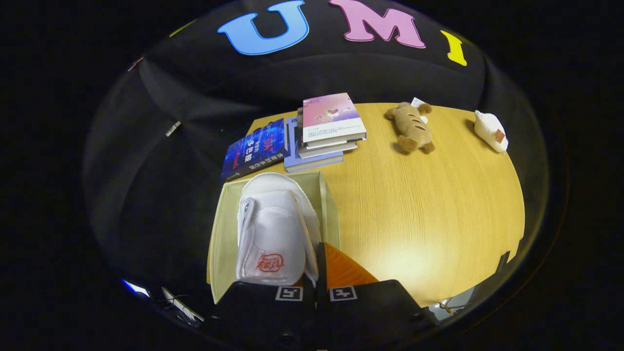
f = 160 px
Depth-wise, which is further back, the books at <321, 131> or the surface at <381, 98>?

That's the surface at <381, 98>.

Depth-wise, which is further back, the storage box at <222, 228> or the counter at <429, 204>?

That's the counter.

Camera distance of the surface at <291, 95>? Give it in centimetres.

Maybe 59.0cm.

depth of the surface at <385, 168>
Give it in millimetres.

The surface at <385, 168> sits about 402mm away.

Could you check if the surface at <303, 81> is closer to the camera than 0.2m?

Nope

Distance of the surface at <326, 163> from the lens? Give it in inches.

17.6in or so.

